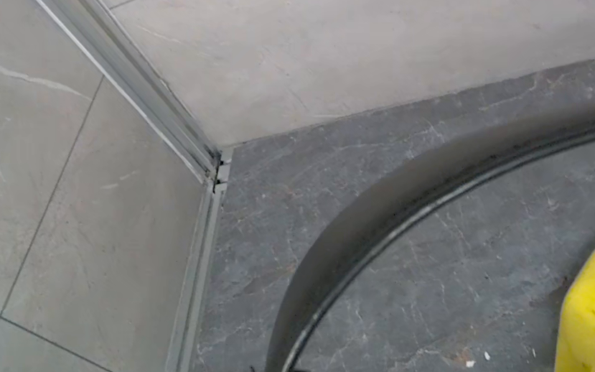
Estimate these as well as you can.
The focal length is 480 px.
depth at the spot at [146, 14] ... 52 centimeters
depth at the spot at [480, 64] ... 53 centimeters
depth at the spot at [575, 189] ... 43 centimeters
